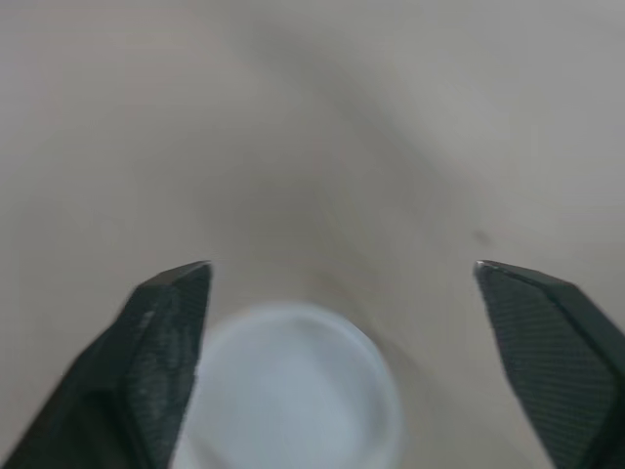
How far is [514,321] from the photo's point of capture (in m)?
0.082

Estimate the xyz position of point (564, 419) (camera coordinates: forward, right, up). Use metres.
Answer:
(0.067, 0.045, -0.033)

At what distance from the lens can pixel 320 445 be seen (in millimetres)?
114

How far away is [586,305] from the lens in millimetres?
69

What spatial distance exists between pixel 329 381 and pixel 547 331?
70mm

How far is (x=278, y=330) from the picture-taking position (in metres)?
0.130

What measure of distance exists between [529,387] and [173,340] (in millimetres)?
72

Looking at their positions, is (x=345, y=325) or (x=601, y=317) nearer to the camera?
(x=601, y=317)

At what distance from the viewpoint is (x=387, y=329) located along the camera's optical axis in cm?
12.7

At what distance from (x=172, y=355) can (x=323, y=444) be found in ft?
0.218

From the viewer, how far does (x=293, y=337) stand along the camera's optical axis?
12.9cm

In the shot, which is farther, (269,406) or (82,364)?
(269,406)

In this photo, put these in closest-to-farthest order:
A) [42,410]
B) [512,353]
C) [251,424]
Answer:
[42,410] → [512,353] → [251,424]

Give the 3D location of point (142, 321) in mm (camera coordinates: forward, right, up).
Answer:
(64, -29, -14)

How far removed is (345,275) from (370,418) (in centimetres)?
4.7

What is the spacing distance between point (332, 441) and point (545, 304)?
0.247 ft

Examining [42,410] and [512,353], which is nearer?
[42,410]

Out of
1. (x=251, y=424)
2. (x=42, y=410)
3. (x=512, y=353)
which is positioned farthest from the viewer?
(x=251, y=424)

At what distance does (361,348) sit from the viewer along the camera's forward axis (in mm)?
126

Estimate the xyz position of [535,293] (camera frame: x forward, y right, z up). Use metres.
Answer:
(0.075, 0.044, -0.011)

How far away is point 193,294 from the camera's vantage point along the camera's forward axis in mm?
86

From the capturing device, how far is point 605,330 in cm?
6.3
